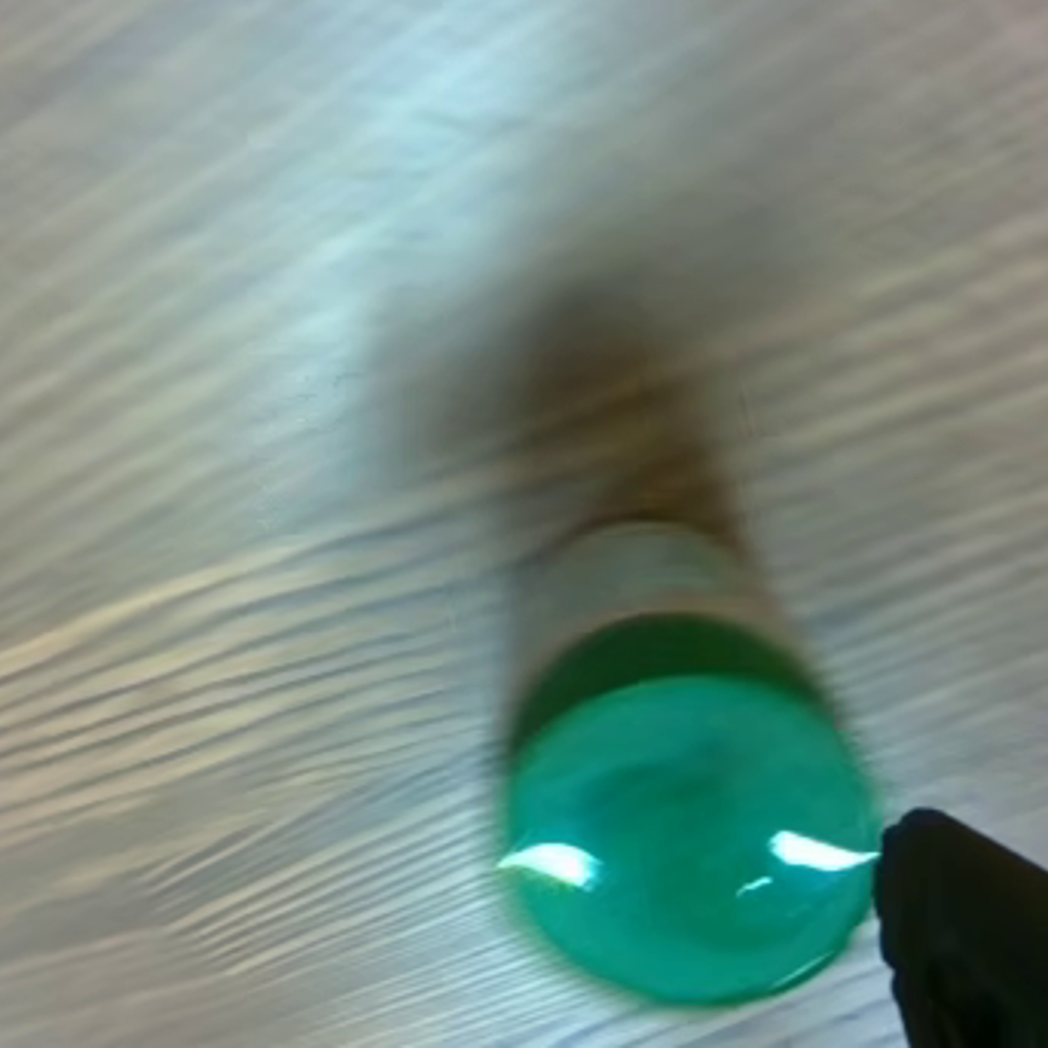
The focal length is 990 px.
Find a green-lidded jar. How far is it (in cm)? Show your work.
Position in the image: (692, 808)
Opposite edges: (512, 750), (865, 781)
Apparent size = √((865 − 512)² + (781 − 750)²) = 354 px
Actual size ≈ 5.6 cm
Depth = focal length × actual size ÷ apparent size = 990 × 5.6 ÷ 354 = 15.7 cm
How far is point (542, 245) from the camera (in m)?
0.221
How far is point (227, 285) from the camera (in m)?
0.230
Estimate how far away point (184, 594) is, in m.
0.253
